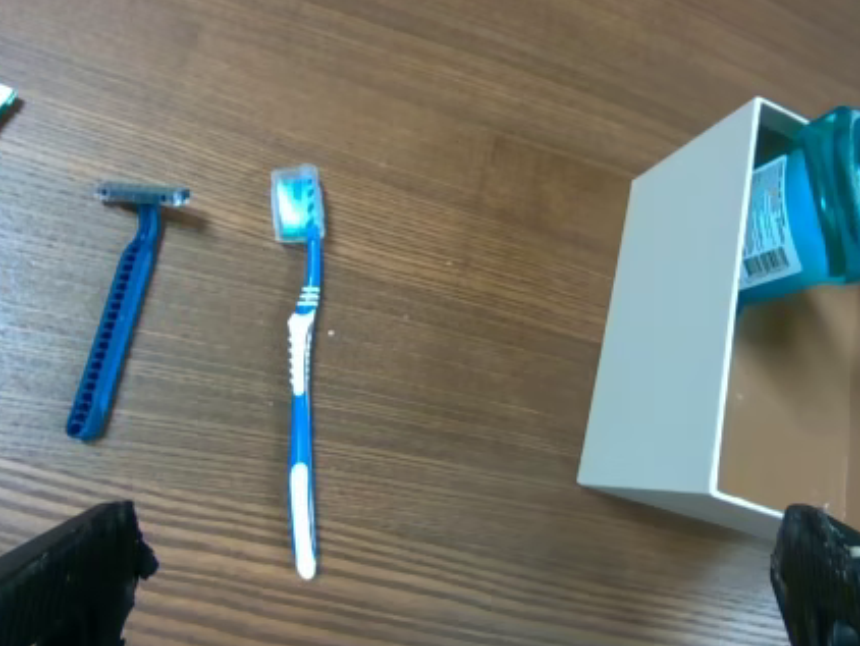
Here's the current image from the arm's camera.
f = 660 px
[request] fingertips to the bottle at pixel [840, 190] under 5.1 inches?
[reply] no
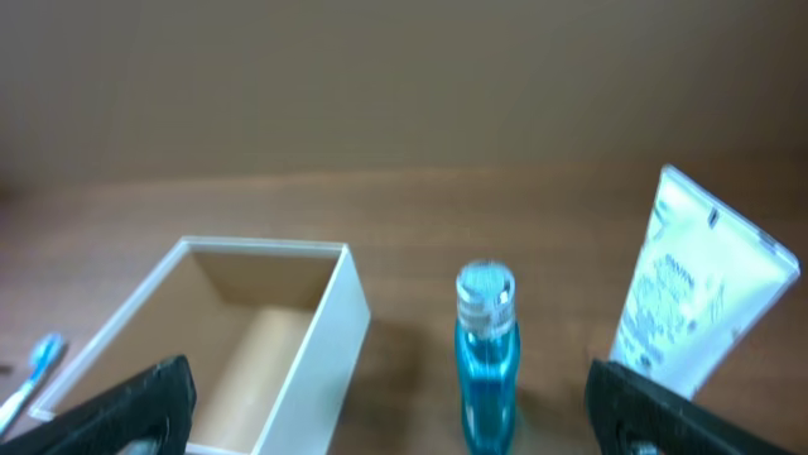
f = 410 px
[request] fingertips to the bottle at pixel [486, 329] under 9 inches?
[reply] yes
